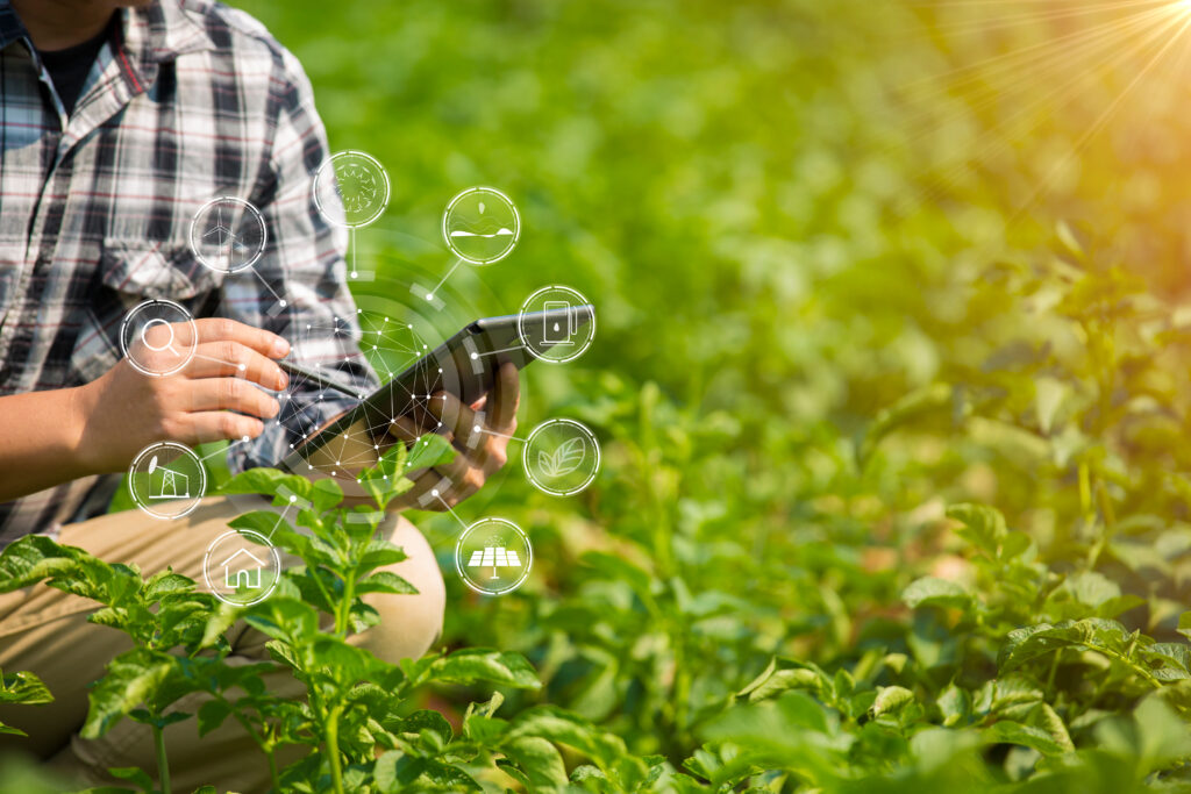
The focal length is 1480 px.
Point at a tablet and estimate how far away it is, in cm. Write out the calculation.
Pixel: (437, 376)
Edge pixels: (283, 467), (587, 303)
Span in pixels = √((587 - 283)² + (467 - 303)²) = 345 px
Actual span ≈ 23.0 cm
Depth = focal length · actual span / span in pixels = 1480 · 23.0 / 345 = 98.7 cm
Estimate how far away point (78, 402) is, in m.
0.966
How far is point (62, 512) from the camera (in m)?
1.152
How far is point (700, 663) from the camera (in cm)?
127.3
